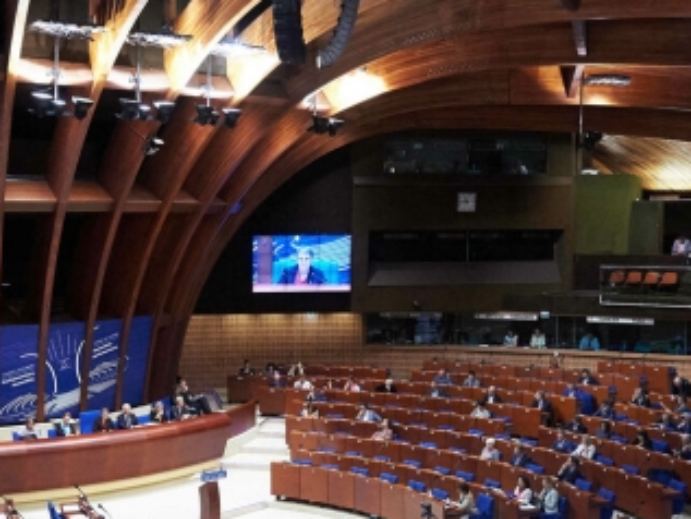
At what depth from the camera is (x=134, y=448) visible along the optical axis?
22.5 m

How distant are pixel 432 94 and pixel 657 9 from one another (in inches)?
521

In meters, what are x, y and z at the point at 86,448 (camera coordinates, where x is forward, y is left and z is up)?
(21.59, 5.28, -3.84)

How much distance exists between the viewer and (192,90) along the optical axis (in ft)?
72.5

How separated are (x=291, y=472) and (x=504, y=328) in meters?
15.8

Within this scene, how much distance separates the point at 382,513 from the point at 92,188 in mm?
10289

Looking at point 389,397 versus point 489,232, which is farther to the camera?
point 489,232

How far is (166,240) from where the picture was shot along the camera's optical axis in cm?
2856

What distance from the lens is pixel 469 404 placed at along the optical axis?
26.2 m

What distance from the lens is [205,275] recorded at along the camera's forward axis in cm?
3123

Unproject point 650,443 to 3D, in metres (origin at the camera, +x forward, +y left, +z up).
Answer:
(21.17, -5.97, -3.61)

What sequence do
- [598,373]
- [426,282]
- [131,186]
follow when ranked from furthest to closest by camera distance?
[426,282] > [598,373] > [131,186]

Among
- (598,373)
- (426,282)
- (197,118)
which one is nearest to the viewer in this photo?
(197,118)

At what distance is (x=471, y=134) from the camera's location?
1391 inches

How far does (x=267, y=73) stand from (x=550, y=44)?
6237 mm

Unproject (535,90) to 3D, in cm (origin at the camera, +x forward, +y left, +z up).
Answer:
(3020, -528, 470)

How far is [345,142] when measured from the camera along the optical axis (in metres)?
33.3

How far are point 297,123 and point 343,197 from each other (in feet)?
24.0

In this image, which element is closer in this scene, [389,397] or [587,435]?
[587,435]

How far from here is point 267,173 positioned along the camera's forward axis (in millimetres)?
31061

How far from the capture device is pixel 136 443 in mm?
22513

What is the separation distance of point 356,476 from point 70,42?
10172 millimetres

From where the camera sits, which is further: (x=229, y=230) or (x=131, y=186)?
(x=229, y=230)
